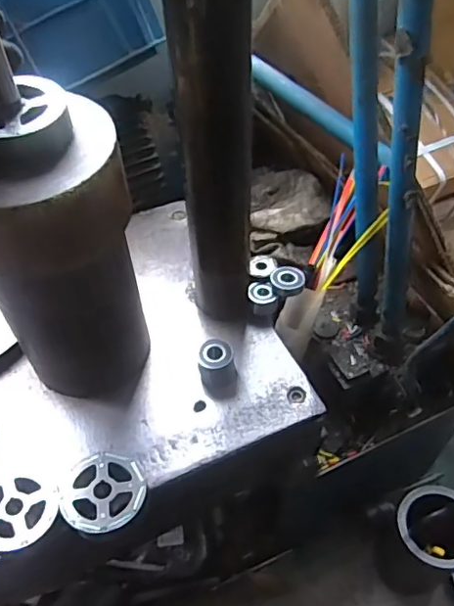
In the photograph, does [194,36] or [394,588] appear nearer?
[194,36]

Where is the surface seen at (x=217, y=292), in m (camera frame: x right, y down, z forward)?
(-0.010, -0.005, 0.601)

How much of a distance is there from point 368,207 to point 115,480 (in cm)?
40.7

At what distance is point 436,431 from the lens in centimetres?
92.5

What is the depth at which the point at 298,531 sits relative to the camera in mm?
927

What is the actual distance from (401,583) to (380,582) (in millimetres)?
35

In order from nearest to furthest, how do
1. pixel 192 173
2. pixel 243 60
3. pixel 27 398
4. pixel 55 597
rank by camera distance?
pixel 243 60, pixel 192 173, pixel 27 398, pixel 55 597

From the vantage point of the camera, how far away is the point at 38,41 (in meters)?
0.70

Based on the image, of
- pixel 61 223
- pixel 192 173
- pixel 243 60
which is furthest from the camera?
pixel 192 173

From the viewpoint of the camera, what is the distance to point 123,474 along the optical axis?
49.2 cm

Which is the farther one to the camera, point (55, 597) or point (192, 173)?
point (55, 597)

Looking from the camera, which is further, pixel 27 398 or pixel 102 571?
pixel 102 571

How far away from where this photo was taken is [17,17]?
2.231 feet

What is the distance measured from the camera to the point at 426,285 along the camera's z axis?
0.73 meters

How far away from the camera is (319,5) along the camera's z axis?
64.0 cm

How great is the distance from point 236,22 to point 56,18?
0.35m

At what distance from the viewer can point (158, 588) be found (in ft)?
2.61

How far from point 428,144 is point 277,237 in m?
0.41

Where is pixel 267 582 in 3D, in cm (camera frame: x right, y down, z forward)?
(6.7, 46.3, 83.4)

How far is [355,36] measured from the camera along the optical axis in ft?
1.77

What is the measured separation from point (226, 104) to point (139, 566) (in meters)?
0.64

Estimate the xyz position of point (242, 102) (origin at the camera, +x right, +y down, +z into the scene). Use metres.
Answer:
(0.013, -0.158, 0.477)

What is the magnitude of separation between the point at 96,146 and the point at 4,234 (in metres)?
0.10
